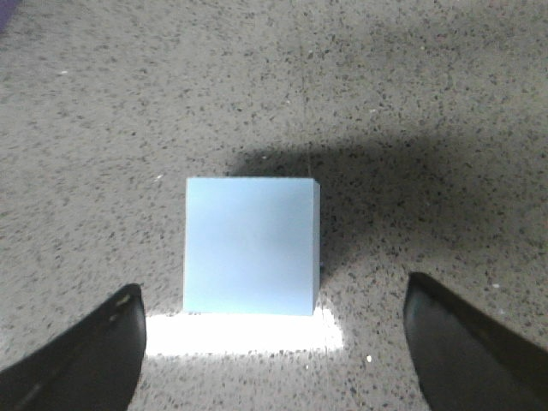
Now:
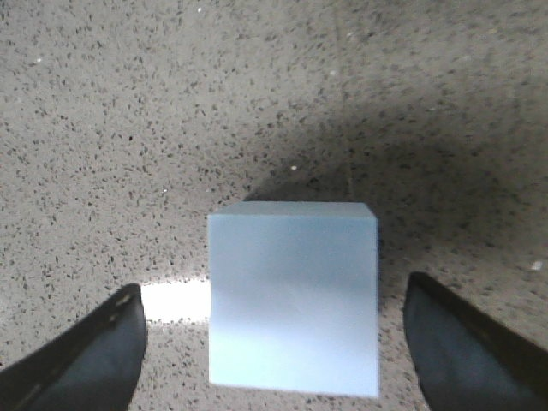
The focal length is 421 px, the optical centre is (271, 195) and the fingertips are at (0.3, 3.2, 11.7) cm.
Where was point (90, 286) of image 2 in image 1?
[93, 257]
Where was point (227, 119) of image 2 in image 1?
[211, 118]
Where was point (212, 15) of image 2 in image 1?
[204, 37]
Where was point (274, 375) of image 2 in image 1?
[231, 301]
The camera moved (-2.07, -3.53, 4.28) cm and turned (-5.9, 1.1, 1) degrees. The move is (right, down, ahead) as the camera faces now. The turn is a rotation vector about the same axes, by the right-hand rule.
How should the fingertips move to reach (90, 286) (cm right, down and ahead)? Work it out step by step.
In image 1: (93, 257)
Lens distortion: small
Corrected for the turn = (93, 257) rotated by (5.9, -1.1, -1) degrees = (86, 217)
Disparity in y = 217 - 286 = -69 px
Pixels from centre = 217 - 195 = 22 px
Depth = (focal length × move down - pixels from centre × move ahead) / disparity = (421 × (-3.53) - 22 × 4.28) / (-69) = (-1486.13 - 94.16) / (-69) = -1580.29 / (-69) = 22.9 cm
Right of the camera = (x - centre x) × depth / focal length = (90 - 271) × 22.9 / 421 = -9.8 cm
Down from the camera = (y - centre y) × depth / focal length = (286 - 195) × 22.9 / 421 = 4.9 cm
From the fingertips = (right, down, depth) - fingertips = (-9.8, 4.9, 22.9) - (0.3, 3.2, 11.7) = (-10.1, 1.7, 11.2) cm
Would the fingertips close on that exact spot? no
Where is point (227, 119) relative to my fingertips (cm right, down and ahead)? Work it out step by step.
In image 1: (211, 118)
Lens distortion: small
Corrected for the turn = (211, 118) rotated by (5.9, -1.1, -1) degrees = (199, 73)
Disparity in y = 73 - 119 = -46 px
Pixels from centre = 73 - 195 = -122 px
Depth = (focal length × move down - pixels from centre × move ahead) / disparity = (421 × (-3.53) - (-122) × 4.28) / (-46) = (-1486.13 - (-522.16)) / (-46) = -963.97 / (-46) = 21.0 cm
Right of the camera = (x - centre x) × depth / focal length = (227 - 271) × 21.0 / 421 = -2.2 cm
Down from the camera = (y - centre y) × depth / focal length = (119 - 195) × 21.0 / 421 = -3.8 cm
From the fingertips = (right, down, depth) - fingertips = (-2.2, -3.8, 21.0) - (0.3, 3.2, 11.7) = (-2.5, -7.0, 9.3) cm
Would the fingertips close on that exact spot? no
